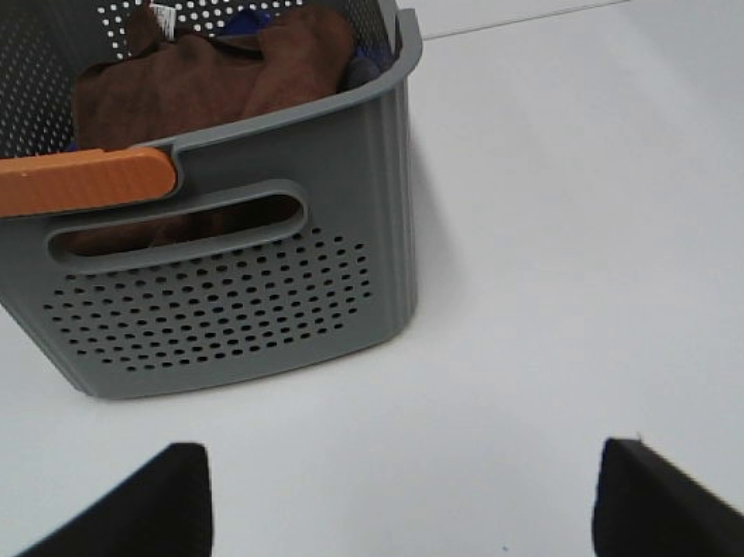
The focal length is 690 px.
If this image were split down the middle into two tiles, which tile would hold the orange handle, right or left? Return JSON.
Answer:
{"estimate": "left"}
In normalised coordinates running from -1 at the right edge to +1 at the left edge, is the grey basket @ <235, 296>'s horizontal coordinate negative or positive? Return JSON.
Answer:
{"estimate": "positive"}
